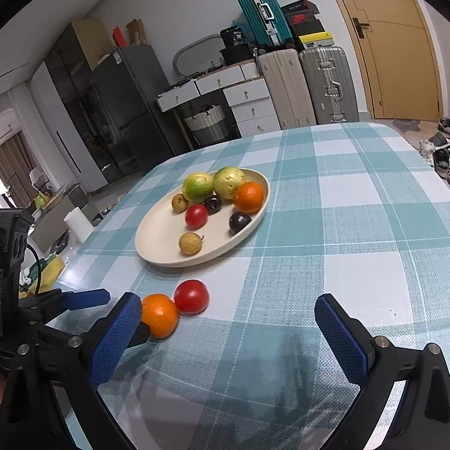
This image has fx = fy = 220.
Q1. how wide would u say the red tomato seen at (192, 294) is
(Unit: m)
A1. 0.031 m.

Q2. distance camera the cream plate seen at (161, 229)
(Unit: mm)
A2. 319 mm.

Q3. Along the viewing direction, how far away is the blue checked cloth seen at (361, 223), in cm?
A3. 19.7 cm.

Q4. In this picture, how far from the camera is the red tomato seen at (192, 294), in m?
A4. 0.179 m.

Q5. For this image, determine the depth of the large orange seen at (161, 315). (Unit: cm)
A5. 16.7 cm.

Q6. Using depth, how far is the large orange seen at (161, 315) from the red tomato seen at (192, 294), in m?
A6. 0.033 m.

